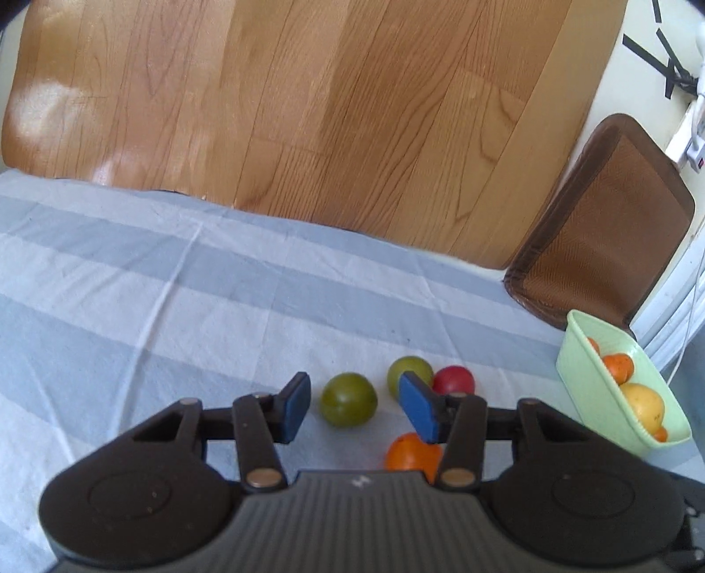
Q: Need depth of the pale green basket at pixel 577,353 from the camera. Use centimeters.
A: About 25.6 centimeters.
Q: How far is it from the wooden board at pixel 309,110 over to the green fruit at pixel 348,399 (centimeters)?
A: About 27.8 centimeters.
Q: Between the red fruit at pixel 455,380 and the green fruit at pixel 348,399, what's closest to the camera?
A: The green fruit.
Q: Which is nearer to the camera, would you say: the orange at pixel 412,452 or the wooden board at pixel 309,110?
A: The orange.
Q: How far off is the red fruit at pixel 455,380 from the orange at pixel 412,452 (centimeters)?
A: About 6.5 centimeters.
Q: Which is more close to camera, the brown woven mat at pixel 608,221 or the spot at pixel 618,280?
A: The brown woven mat at pixel 608,221.
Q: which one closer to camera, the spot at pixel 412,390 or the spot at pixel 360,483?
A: The spot at pixel 360,483.
